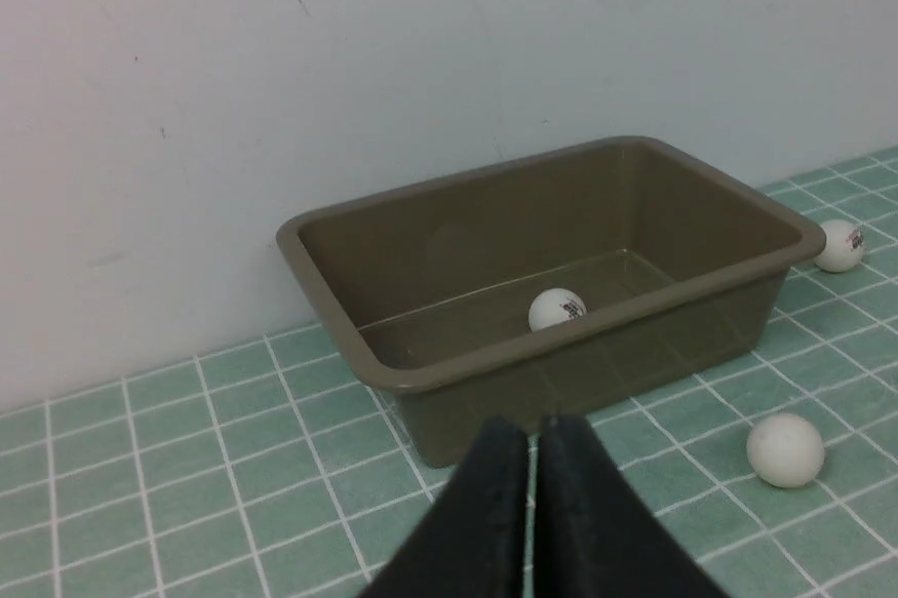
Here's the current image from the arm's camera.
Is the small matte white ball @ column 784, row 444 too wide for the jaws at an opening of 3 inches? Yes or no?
no
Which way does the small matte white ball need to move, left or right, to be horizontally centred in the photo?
left
